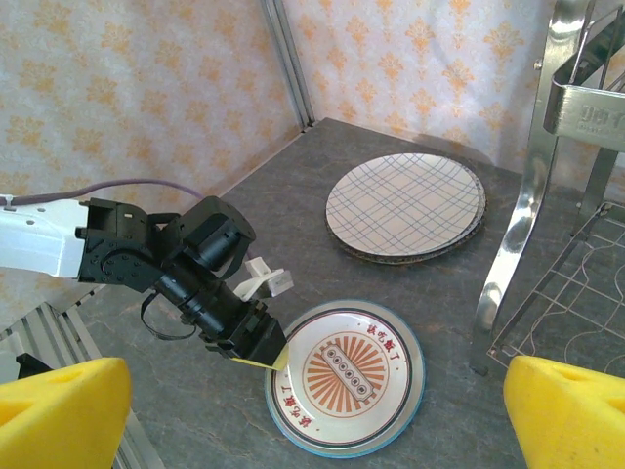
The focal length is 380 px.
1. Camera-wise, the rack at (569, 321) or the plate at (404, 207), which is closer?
The rack
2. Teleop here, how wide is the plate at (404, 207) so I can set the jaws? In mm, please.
260 mm
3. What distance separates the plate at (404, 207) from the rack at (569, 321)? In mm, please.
292 mm
